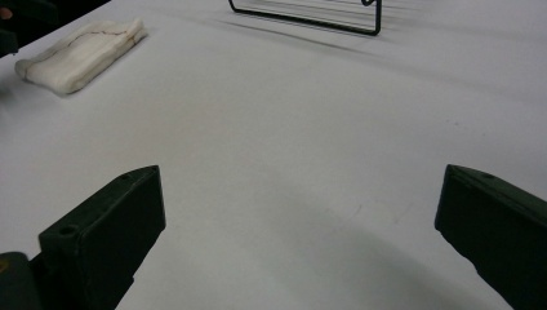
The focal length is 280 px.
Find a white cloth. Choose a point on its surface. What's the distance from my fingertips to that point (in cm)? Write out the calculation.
Where the fingertips would meet: pixel (295, 171), depth: about 11.2 cm
White cloth: pixel (72, 61), depth: about 34.1 cm
Ahead = object depth - fingertip depth = 34.1 - 11.2 = 22.9 cm
Right of the fingertips: about -25.4 cm
Down from the fingertips: about -12.1 cm
Distance = sqrt(ahead^2 + right^2 + down^2) = sqrt(22.9^2 + (-25.4)^2 + (-12.1)^2) = 36.3 cm
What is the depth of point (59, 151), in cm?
25.3
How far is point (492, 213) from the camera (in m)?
0.07
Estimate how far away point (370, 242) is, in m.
0.14
